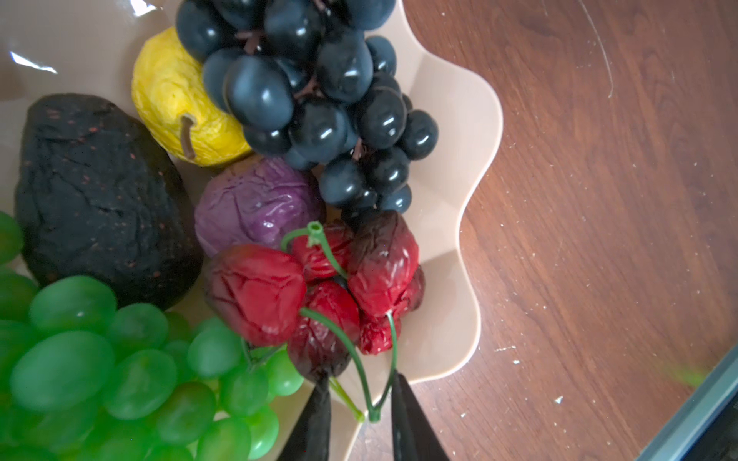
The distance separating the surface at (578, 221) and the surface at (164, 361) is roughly 28.1 centimetres.
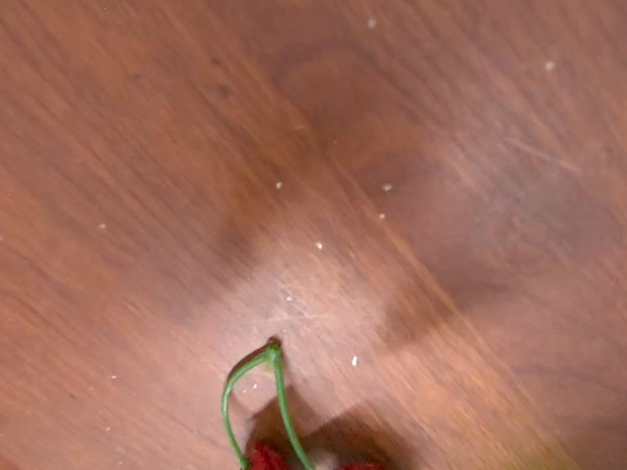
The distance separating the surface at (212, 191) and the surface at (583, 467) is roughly 12.8 centimetres.
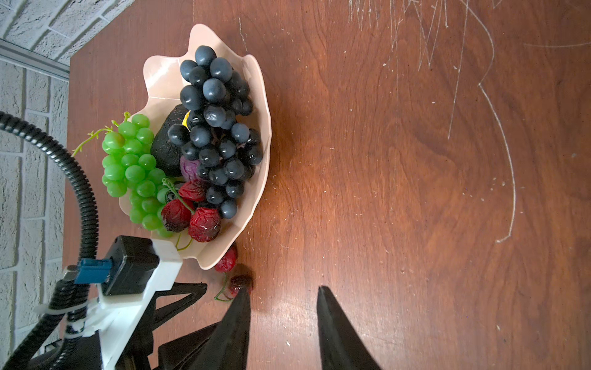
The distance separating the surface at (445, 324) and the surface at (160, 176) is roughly 31.6 centimetres.
